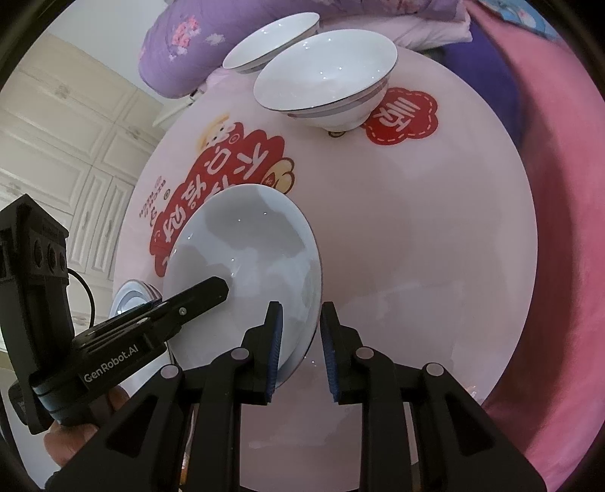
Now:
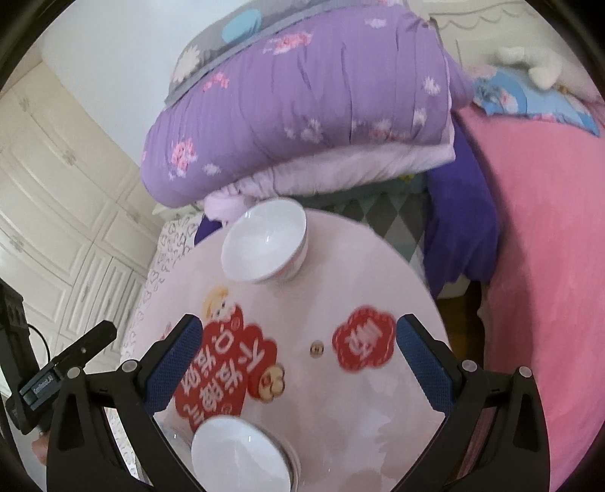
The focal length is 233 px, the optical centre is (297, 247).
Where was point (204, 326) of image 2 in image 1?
[197, 157]
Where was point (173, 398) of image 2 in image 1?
[152, 255]
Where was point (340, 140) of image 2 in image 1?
[352, 5]
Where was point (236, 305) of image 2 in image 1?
[237, 122]
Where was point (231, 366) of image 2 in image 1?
[224, 182]
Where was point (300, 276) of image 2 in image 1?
hidden
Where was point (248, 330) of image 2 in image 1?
[249, 138]
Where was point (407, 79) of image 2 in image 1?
out of view
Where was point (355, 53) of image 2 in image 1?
out of view
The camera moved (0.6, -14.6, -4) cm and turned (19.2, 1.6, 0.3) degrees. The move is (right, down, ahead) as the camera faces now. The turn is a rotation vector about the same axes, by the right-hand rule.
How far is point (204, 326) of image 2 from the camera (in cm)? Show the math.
Same point in image 1: (197, 157)
Lens distortion: too large to triangulate
Depth by eye ≈ 32.9 cm
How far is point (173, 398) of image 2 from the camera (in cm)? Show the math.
Same point in image 1: (152, 255)
Lens distortion: too large to triangulate
Depth by eye ≈ 27.6 cm
